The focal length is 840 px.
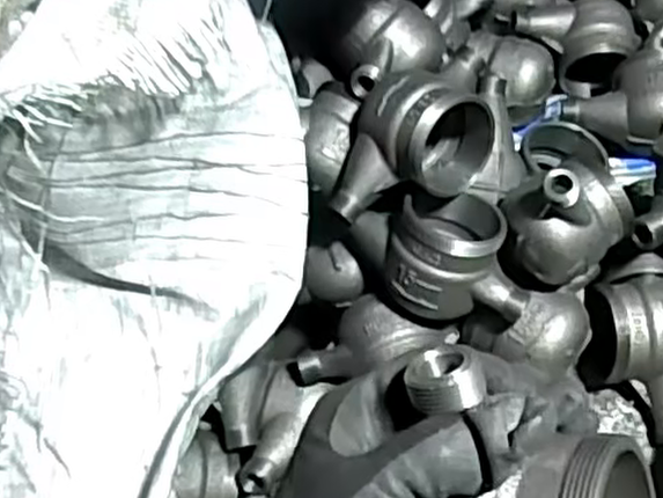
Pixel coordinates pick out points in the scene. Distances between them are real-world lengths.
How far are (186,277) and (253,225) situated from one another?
0.05 meters

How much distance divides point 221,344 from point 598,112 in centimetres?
42.5

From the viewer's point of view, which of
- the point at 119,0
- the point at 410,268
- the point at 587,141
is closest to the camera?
the point at 119,0

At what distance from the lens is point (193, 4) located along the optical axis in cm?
43.1

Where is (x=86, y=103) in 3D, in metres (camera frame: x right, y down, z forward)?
(-0.117, -0.070, 0.418)

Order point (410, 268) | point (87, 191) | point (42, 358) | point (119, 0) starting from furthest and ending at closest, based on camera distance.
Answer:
point (410, 268)
point (42, 358)
point (87, 191)
point (119, 0)

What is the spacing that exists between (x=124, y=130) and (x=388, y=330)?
27.1 centimetres

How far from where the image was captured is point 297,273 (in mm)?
544

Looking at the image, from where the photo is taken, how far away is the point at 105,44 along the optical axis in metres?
0.40

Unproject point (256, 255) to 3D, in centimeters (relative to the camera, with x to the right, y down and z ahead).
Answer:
(-4.7, 0.4, 54.3)

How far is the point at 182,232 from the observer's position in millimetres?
521

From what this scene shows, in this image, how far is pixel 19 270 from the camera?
1.622 ft

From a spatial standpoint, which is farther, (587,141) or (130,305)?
(587,141)

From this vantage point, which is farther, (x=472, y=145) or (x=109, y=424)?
(x=472, y=145)

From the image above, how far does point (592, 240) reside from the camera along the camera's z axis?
595mm

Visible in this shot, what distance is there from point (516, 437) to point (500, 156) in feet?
1.41

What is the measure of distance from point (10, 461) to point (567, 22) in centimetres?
60.5

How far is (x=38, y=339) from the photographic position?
504mm

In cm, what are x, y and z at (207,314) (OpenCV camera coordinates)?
(-7.6, 4.1, 53.8)

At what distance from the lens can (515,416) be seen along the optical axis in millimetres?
249

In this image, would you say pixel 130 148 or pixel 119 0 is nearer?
pixel 119 0

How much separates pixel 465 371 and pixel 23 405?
0.32 metres

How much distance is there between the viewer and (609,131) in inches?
29.47
